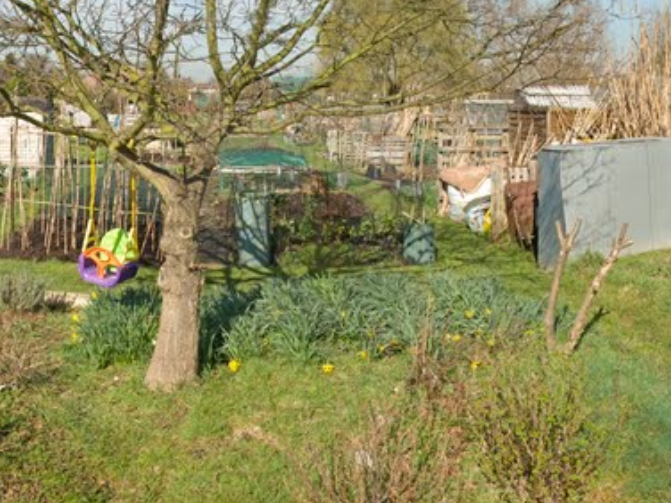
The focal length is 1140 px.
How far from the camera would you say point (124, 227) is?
13.5 meters

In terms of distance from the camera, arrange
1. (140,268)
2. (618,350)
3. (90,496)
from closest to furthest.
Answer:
(90,496), (618,350), (140,268)

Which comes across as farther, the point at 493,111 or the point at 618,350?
the point at 493,111

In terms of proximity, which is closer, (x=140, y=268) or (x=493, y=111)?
(x=140, y=268)

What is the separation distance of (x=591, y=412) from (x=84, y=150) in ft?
65.1

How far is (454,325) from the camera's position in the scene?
8.23m

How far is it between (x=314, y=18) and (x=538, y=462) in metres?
2.89

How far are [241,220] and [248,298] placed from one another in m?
3.90

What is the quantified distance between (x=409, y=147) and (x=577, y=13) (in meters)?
21.0

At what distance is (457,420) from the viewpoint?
256 inches

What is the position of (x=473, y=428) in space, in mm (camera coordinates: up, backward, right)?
(-962, -6331, 737)

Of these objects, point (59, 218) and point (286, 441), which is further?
point (59, 218)

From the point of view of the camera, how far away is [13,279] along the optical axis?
1013 cm

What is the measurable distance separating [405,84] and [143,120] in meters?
2.31

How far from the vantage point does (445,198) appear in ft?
59.3

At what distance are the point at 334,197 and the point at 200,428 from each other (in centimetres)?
871

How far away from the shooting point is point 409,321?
318 inches

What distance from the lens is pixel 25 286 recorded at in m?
9.98

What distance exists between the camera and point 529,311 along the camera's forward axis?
881 centimetres

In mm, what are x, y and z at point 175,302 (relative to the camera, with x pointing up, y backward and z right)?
(-332, -7380, -1042)

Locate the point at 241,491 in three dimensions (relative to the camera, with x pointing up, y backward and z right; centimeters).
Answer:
(-128, -606, -50)

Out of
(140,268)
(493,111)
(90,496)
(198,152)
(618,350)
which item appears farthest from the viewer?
(493,111)

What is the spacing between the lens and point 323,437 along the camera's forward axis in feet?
21.8
